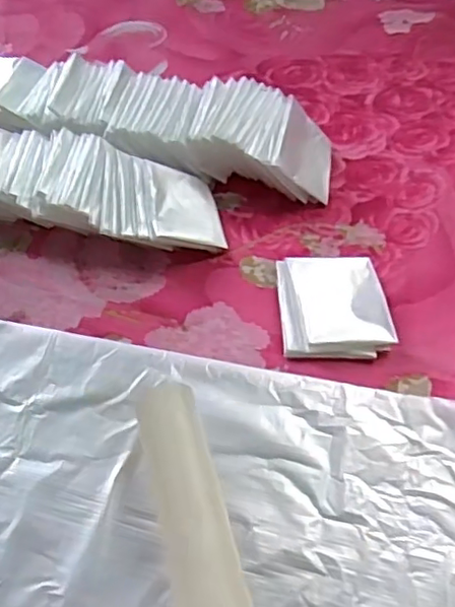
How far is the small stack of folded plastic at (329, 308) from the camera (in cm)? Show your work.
Opposite edges: (279, 308), (389, 308)
Actual size ≈ 8.2 cm
Apparent size = 389 − 279 = 110 px
Focal length ≈ 630 px
Distance = focal length × actual size / apparent size = 630 × 8.2 / 110 = 47.0 cm
